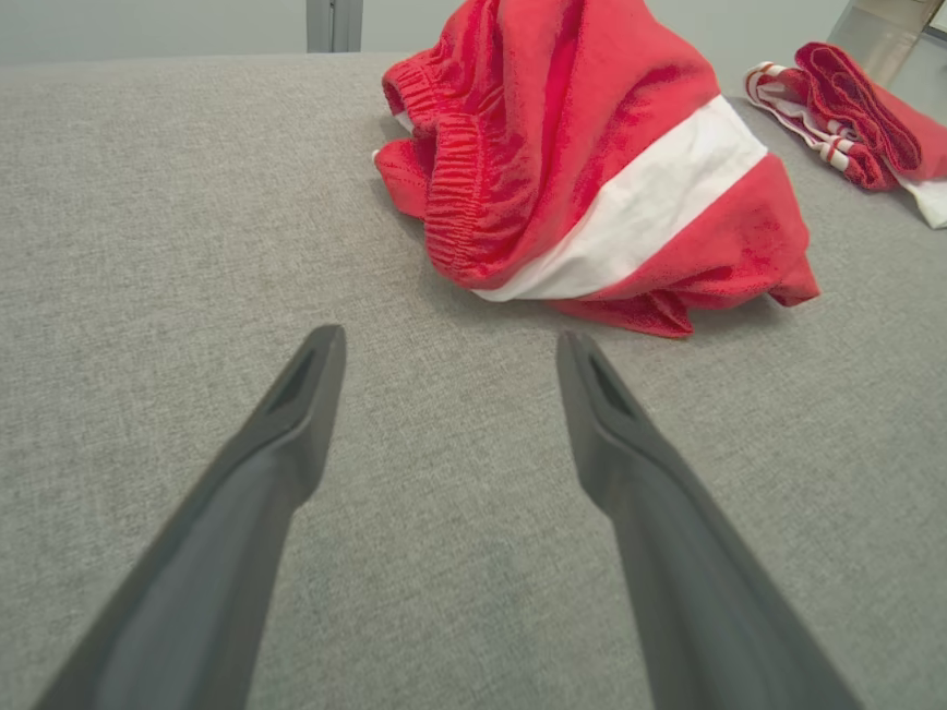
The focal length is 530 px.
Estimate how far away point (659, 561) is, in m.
0.064
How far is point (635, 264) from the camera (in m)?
0.183
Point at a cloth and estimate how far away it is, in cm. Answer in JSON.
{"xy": [891, 148], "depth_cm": 33.9}
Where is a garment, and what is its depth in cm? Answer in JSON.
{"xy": [586, 176], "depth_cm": 18.6}
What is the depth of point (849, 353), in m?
0.226
